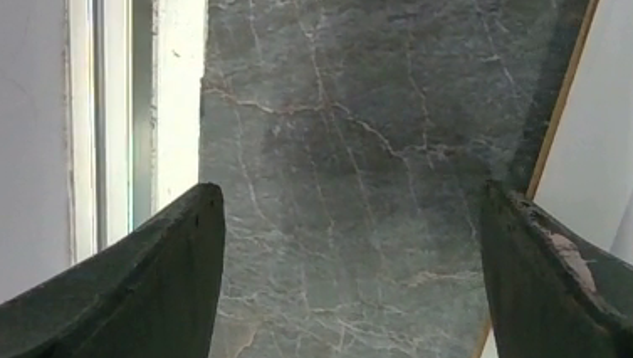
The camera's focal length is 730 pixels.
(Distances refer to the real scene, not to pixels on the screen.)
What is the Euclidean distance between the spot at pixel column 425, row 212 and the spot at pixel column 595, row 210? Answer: 3.6 cm
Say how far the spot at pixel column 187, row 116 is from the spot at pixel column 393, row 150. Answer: 5.7 cm
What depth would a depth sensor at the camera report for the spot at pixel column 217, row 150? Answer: 17.6 cm
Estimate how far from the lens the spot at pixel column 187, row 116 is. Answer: 18.3 cm
